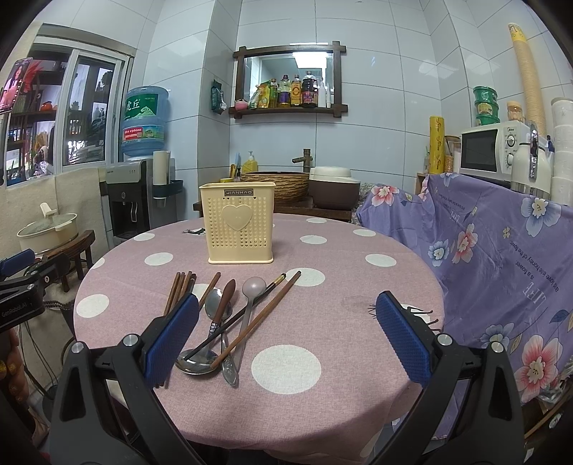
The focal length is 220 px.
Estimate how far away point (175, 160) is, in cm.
109.1
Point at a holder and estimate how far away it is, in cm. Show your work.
Location: (239, 224)
Edges: (205, 222), (271, 222)
Span in the image = 271 - 205 = 66 px
Real span ≈ 12.9 cm
Distance from the camera = focal length · real span / span in the image = 220 · 12.9 / 66 = 43.0 cm
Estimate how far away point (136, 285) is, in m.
0.317
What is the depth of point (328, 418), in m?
0.134
